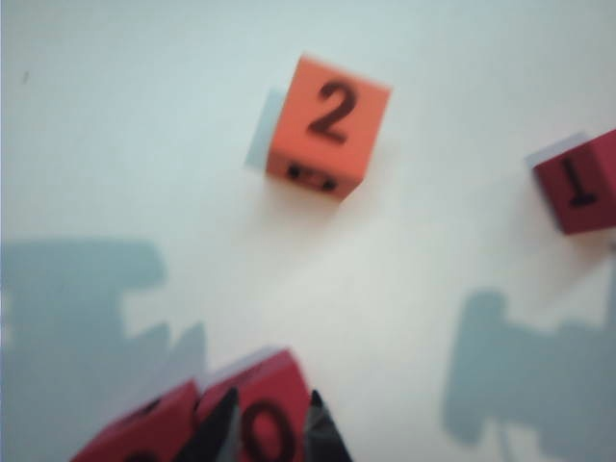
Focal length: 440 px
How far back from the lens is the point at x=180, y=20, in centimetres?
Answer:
Around 27.0 cm.
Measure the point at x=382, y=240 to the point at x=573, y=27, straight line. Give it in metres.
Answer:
Around 0.213 m.
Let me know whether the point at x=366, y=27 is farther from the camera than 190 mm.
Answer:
Yes.
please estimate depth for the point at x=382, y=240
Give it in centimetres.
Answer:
Around 27.2 cm.
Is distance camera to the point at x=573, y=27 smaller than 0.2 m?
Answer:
No.
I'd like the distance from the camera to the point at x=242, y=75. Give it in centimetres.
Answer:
Around 27.2 cm.
